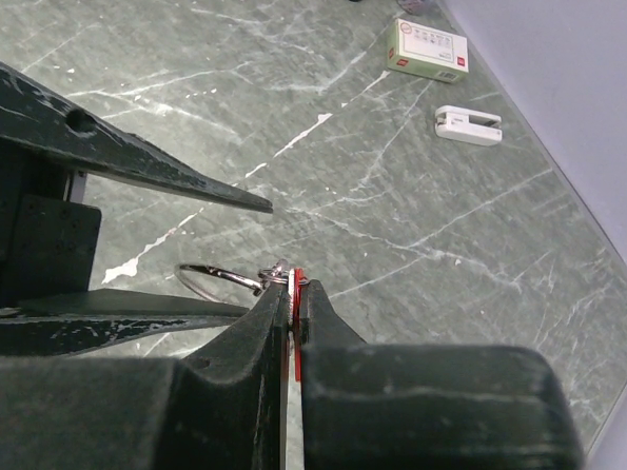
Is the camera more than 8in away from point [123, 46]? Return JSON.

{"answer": true}

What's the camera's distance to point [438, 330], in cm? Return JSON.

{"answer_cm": 53.2}

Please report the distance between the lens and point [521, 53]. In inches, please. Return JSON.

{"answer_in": 24.1}

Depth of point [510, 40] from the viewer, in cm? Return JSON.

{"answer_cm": 61.2}

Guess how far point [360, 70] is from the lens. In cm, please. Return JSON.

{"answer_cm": 55.1}

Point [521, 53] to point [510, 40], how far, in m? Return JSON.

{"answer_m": 0.025}

